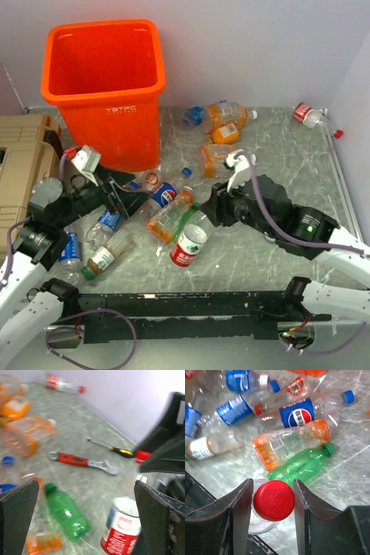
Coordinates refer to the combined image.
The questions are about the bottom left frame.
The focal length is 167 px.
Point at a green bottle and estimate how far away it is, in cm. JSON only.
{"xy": [67, 511], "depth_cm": 38.3}
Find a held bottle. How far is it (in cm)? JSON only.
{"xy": [130, 482], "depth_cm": 61.1}
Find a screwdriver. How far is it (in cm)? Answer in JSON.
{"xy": [114, 449], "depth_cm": 67.3}
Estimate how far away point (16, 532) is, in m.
0.107
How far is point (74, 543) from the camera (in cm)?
40.0
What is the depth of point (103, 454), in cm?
64.7
